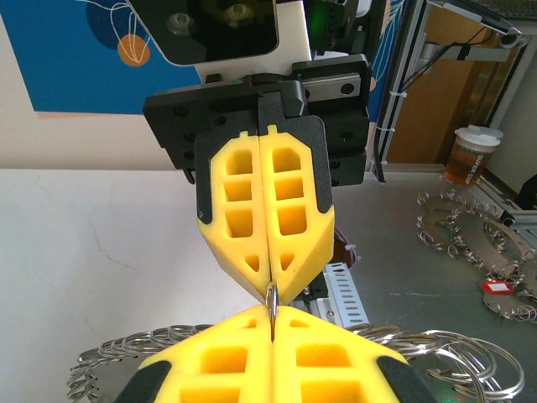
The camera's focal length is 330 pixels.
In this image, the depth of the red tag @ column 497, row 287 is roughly 53.4 centimeters.
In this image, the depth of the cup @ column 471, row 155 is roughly 76.3 centimeters.
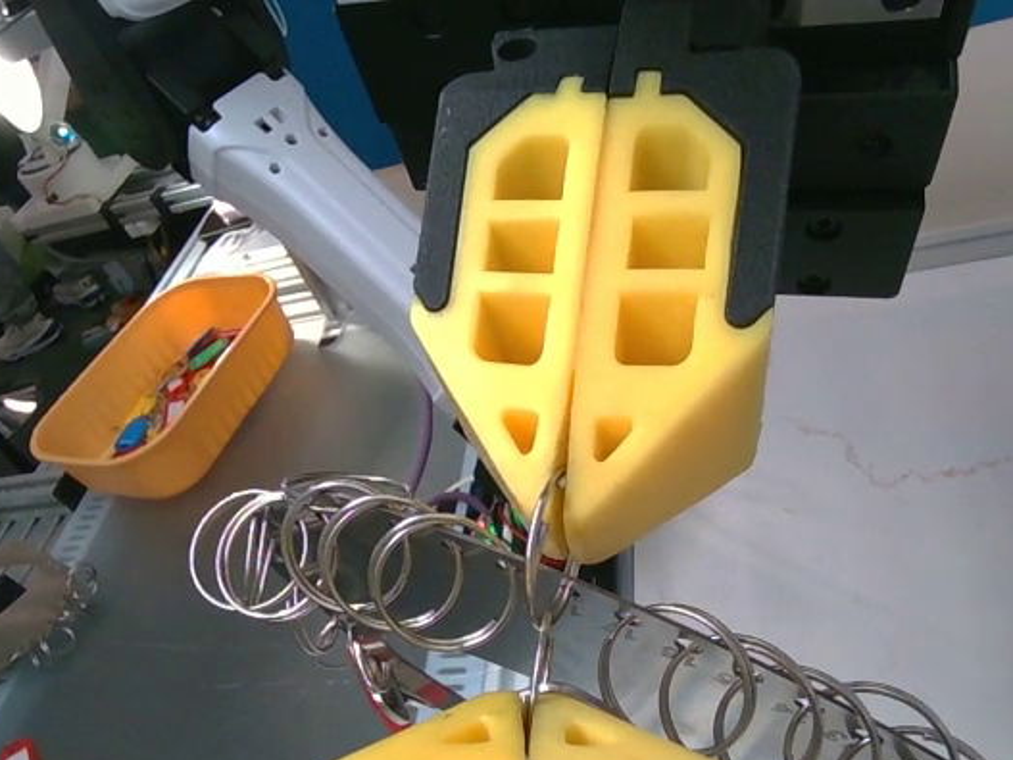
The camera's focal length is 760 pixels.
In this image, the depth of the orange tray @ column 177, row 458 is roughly 61.5 centimeters.
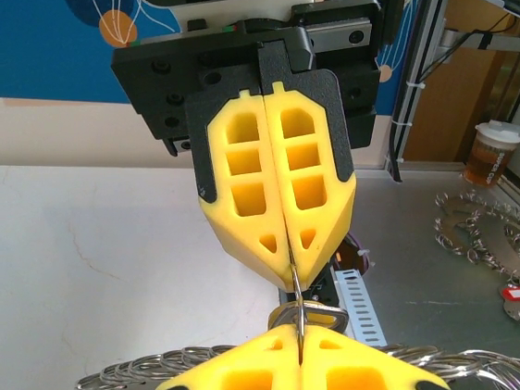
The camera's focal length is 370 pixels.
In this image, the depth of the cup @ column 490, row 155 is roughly 78.9 centimeters.
